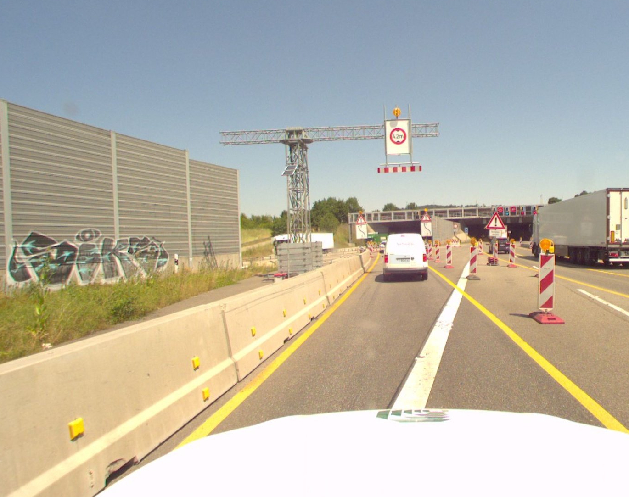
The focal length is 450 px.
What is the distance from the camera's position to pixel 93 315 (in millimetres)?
9992

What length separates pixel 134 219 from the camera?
65.7ft

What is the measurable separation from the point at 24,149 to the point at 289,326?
41.5 feet

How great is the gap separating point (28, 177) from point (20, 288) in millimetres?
3452

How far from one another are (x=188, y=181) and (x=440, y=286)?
550 inches

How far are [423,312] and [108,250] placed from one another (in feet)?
45.5

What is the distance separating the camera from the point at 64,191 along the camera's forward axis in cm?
1729

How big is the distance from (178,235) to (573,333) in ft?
62.0

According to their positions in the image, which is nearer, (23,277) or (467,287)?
(467,287)

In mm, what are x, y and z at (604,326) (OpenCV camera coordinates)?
(5017, 1348, 6848)

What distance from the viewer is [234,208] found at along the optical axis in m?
26.0

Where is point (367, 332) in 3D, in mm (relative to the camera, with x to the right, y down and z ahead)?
(981, 1428, 7592)

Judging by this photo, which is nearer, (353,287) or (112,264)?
(353,287)

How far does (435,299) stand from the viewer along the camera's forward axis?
36.0ft

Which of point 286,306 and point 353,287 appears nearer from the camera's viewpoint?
point 286,306

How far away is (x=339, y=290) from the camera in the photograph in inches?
519

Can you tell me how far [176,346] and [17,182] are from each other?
45.8 ft

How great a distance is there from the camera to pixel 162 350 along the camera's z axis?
4146 mm

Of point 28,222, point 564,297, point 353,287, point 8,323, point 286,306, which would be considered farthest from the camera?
point 28,222

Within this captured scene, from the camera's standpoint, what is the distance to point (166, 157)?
852 inches

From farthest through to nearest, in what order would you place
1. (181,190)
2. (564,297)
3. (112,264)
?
1. (181,190)
2. (112,264)
3. (564,297)

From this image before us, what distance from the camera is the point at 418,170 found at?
1977cm

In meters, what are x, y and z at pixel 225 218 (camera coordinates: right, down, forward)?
(-4.39, -1.58, 25.29)
